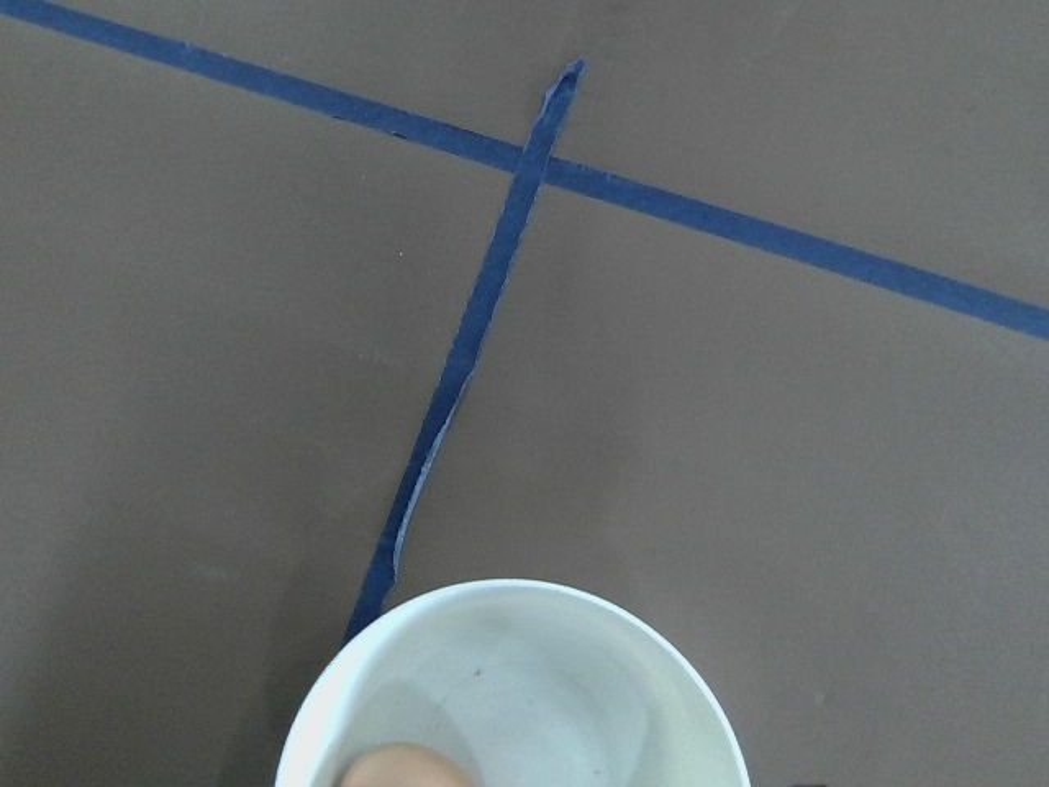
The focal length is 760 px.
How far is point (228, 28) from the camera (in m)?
0.277
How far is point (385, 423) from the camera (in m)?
0.255
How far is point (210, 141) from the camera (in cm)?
27.2
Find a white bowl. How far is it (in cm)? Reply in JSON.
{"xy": [536, 684], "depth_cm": 23.2}
